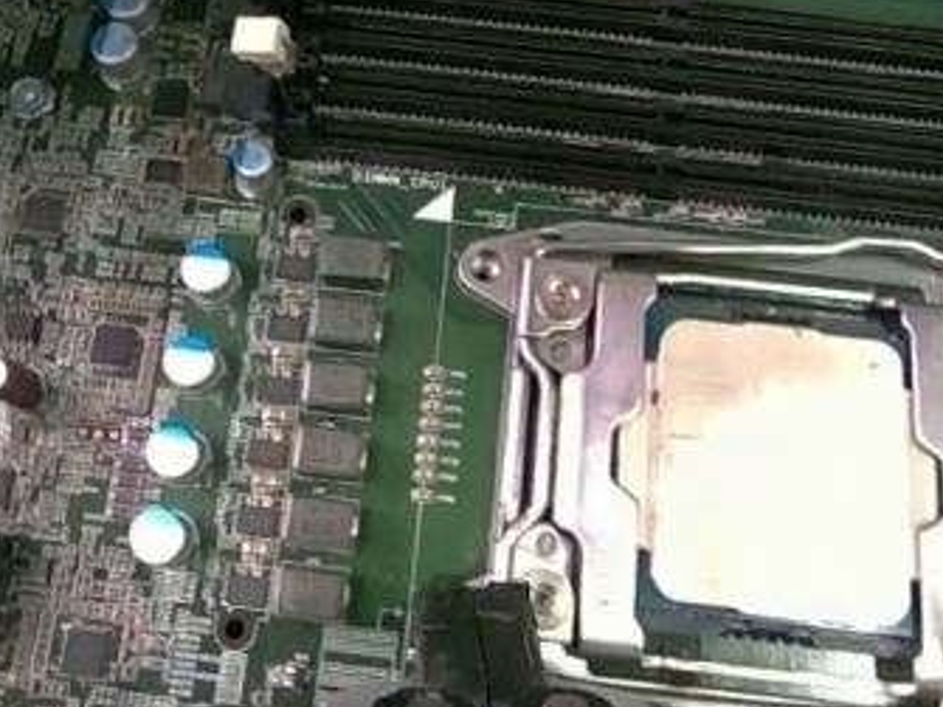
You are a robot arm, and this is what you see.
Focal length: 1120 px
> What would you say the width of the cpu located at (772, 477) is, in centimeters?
The breadth of the cpu located at (772, 477) is about 4.7 centimeters.
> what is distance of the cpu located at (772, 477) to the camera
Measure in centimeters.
Looking through the camera, the cpu located at (772, 477) is about 17.0 centimeters away.
